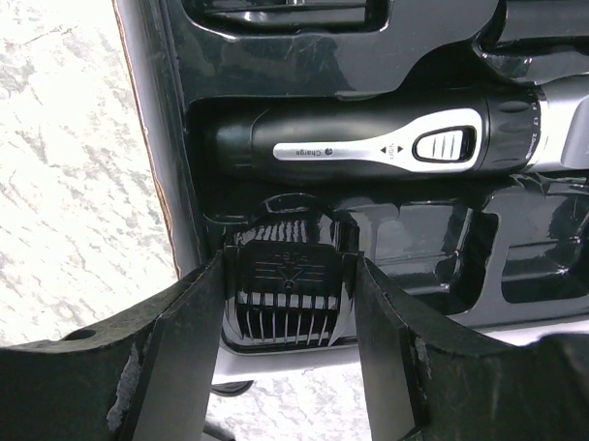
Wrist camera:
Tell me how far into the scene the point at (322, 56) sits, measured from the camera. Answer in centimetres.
About 12 cm.
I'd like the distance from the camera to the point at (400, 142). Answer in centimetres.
About 14 cm.
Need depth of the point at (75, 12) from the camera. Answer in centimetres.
About 15 cm.
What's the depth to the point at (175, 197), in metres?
About 0.13 m.
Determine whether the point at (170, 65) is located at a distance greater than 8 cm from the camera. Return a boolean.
True
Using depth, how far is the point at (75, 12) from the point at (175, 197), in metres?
About 0.09 m.
